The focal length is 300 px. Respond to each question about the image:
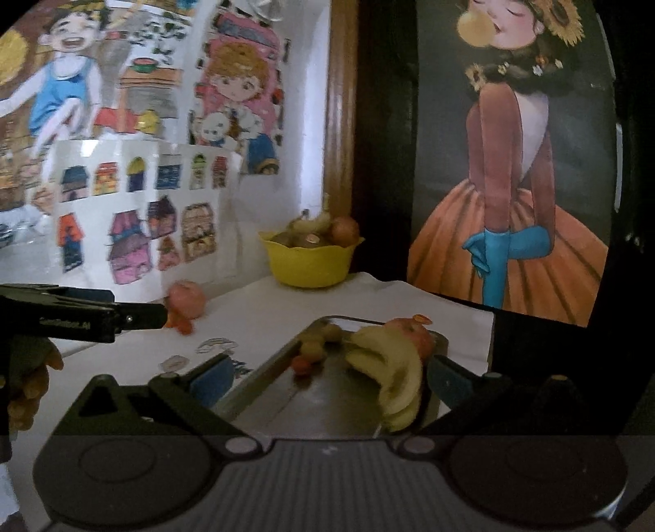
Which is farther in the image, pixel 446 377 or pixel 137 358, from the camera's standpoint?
pixel 137 358

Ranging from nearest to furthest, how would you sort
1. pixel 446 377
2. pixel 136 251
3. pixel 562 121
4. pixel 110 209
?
1. pixel 446 377
2. pixel 110 209
3. pixel 136 251
4. pixel 562 121

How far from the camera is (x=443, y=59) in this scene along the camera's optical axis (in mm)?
651

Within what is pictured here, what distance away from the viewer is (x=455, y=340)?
0.447m

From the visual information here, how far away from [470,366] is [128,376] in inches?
17.60

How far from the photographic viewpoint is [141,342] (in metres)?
0.390

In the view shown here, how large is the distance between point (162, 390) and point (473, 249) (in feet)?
2.780

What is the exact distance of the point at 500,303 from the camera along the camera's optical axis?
0.775m

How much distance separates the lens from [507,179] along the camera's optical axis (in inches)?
26.67

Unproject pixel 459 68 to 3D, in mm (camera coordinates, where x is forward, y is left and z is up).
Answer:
(636, -367, 611)

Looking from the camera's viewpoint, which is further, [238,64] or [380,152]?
[380,152]

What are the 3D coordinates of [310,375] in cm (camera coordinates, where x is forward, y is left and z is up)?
(35.9, 2.3, -11.0)

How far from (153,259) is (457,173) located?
758mm

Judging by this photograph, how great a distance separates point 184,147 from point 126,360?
353mm

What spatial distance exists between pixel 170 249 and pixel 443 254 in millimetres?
702

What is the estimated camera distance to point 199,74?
0.411 metres

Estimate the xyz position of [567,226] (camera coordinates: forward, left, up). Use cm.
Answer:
(62.0, -63.5, 15.7)

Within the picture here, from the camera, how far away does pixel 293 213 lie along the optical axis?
0.754 meters

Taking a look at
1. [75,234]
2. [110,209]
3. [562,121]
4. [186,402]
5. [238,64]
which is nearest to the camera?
[186,402]

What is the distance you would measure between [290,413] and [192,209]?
39.0 centimetres

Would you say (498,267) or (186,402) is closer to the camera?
(186,402)

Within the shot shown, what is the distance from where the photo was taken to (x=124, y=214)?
378 mm

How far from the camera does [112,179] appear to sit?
0.343 metres
